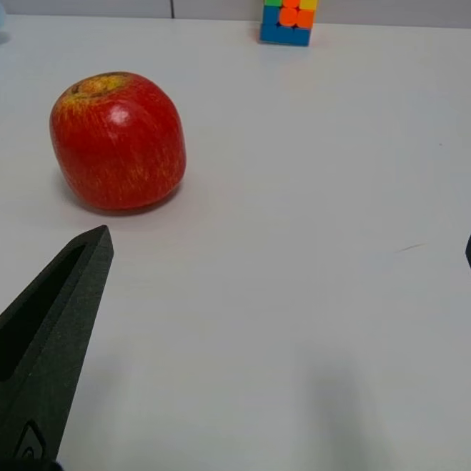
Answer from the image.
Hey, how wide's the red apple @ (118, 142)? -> Approximately 7.3 centimetres.
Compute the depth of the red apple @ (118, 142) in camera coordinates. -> It's roughly 24.9 centimetres from the lens.
